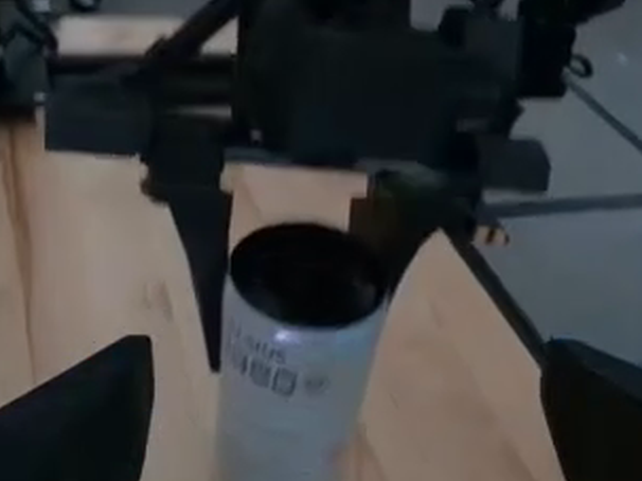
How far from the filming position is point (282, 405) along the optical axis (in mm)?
239

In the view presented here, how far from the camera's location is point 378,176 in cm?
27.1

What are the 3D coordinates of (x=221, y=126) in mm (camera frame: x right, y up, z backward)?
(-36, 41, -245)

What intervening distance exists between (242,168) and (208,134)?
367 mm

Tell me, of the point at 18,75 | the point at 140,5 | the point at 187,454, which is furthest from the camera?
the point at 140,5

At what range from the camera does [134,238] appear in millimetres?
510

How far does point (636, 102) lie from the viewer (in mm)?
2929

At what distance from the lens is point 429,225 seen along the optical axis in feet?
0.86

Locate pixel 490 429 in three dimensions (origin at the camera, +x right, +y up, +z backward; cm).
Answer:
(11.0, -12.3, -44.4)

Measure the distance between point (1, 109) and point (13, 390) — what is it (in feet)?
0.94

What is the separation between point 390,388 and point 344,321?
0.780ft

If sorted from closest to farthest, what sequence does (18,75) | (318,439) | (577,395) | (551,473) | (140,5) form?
(577,395) < (318,439) < (551,473) < (18,75) < (140,5)

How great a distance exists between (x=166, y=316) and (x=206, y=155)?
0.25 m

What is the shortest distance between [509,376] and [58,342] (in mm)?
304

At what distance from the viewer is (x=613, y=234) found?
2166 mm

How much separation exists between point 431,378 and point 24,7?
0.46 metres

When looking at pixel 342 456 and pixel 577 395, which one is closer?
pixel 577 395

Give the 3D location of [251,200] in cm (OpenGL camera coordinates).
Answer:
(-5.8, 3.3, -57.1)

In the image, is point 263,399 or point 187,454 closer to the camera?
point 263,399

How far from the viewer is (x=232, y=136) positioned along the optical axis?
0.24m

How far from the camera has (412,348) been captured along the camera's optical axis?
18.98 inches

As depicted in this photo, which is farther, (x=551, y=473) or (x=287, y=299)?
(x=551, y=473)

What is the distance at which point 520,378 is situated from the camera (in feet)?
1.58
